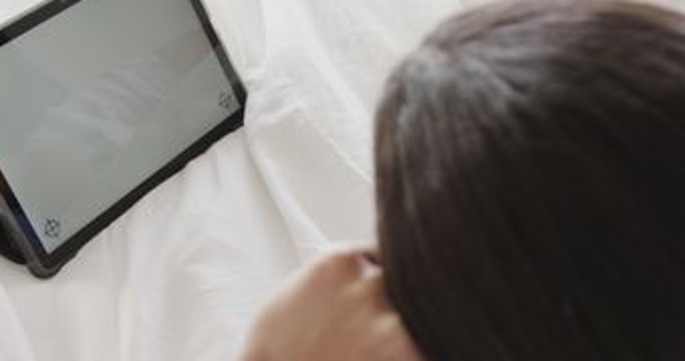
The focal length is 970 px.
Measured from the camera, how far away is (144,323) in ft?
2.54

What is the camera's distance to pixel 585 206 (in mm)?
374

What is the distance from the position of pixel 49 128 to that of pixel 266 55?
0.22 m

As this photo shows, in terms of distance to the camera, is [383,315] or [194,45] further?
[194,45]

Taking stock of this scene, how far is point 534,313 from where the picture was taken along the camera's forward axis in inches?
15.2

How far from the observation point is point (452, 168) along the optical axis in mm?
393

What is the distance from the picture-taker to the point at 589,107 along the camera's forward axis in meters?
0.38

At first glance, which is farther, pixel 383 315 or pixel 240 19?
pixel 240 19

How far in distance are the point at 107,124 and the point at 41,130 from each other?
62 mm

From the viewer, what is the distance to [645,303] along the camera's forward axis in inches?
14.8

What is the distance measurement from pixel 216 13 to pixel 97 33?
0.49ft

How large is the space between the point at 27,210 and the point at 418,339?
470 millimetres

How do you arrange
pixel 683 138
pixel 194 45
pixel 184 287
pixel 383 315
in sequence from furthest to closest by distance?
pixel 194 45
pixel 184 287
pixel 383 315
pixel 683 138

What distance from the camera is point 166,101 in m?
0.92

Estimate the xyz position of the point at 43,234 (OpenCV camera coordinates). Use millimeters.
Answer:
(-243, 44, 821)

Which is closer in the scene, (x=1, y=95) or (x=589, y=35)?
(x=589, y=35)

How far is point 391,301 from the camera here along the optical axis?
47cm

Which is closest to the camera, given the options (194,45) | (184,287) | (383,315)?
(383,315)

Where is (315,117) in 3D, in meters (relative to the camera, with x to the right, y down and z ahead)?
(-0.02, -0.06, 0.89)

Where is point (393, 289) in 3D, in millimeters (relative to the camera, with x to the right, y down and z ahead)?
(24, 50, 449)

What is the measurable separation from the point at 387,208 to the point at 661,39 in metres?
0.14

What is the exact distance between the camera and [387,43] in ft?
3.16

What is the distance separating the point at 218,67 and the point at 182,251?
21 centimetres
